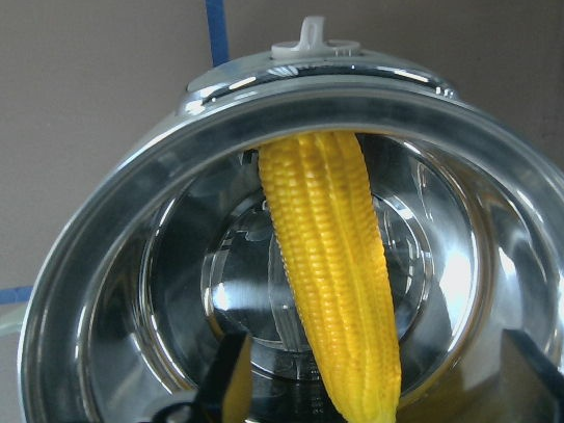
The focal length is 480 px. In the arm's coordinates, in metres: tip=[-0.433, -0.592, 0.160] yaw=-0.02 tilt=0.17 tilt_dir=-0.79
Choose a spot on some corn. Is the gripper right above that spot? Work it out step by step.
Corn: at (315, 181)
Where the gripper would land: (345, 270)
Offset right in the picture ≈ -0.014 m
Offset up in the picture ≈ 0.042 m
Picture right, in the arm's axes = (cos(yaw), sin(yaw)) = (cos(-0.02), sin(-0.02)) = (1.000, -0.020)
Picture up, in the arm's axes = (-sin(yaw), cos(yaw)) = (0.020, 1.000)
Move = offset right · picture right + offset up · picture up = -0.014 · (1.000, -0.020) + 0.042 · (0.020, 1.000) = (-0.013, 0.042) m
Goal = tip + move = (-0.433, -0.592) + (-0.013, 0.042) = (-0.446, -0.550) m
Distance to move = √((-0.013)² + 0.042²) = 0.044 m
Lined up (within 0.02 m)? 0.044 ≥ 0.02, so no
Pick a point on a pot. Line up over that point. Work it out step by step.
Pot: at (169, 256)
Where the gripper would land: (345, 270)
Offset right in the picture ≈ -0.087 m
Offset up in the picture ≈ -0.004 m
Picture right, in the arm's axes = (cos(yaw), sin(yaw)) = (cos(-0.02), sin(-0.02)) = (1.000, -0.020)
Picture up, in the arm's axes = (-sin(yaw), cos(yaw)) = (0.020, 1.000)
Move = offset right · picture right + offset up · picture up = -0.087 · (1.000, -0.020) + (-0.004) · (0.020, 1.000) = (-0.087, -0.002) m
Goal = tip + move = (-0.433, -0.592) + (-0.087, -0.002) = (-0.520, -0.594) m
Distance to move = √((-0.087)² + (-0.002)²) = 0.087 m
Lined up before moving (within 0.02 m)? 0.087 ≥ 0.02, so no
